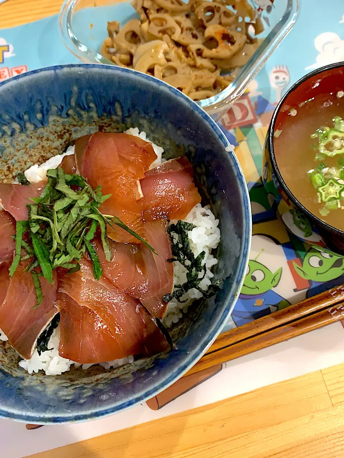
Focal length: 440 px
the marinated fish slice seen at (117, 176) range from camera: 20.7 centimeters
Distance (the sliced lotus root seen at (222, 42), the green herb garnish seen at (63, 229)): 16.8 centimeters
depth to point (108, 219): 20.2 centimeters
lens-to-green herb garnish seen at (63, 229) distance: 20.2 centimeters
